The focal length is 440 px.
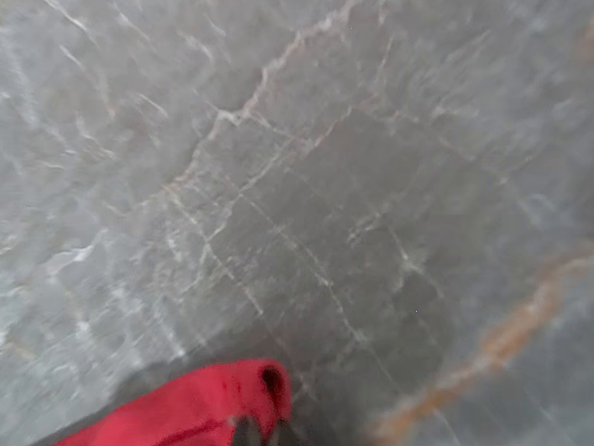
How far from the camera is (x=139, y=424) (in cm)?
12.5

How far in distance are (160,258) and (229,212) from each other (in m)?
0.025

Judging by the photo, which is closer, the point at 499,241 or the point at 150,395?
the point at 499,241

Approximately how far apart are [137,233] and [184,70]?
0.158 ft

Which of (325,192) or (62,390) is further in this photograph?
(62,390)

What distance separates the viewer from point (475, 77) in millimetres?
105

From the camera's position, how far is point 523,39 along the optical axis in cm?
10.2

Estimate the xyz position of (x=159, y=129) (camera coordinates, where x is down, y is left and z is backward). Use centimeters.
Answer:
(-2.7, 4.2, -12.8)

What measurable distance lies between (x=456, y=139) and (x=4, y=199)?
0.145m

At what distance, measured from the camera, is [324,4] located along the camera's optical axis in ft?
0.376

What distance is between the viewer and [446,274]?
0.352ft

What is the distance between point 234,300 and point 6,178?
93 mm

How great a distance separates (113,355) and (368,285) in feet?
0.261

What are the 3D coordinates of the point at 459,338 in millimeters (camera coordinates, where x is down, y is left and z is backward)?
(25, -37, -107)

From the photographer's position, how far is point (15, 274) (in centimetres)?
14.3

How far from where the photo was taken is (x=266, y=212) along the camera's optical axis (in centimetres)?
11.9

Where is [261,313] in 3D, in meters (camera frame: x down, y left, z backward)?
(0.022, 0.010, -0.120)

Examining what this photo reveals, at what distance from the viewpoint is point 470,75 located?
0.345 feet

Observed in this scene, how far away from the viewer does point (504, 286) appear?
0.104 metres

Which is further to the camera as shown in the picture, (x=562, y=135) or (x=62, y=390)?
(x=62, y=390)

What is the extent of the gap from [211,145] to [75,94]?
0.053 meters
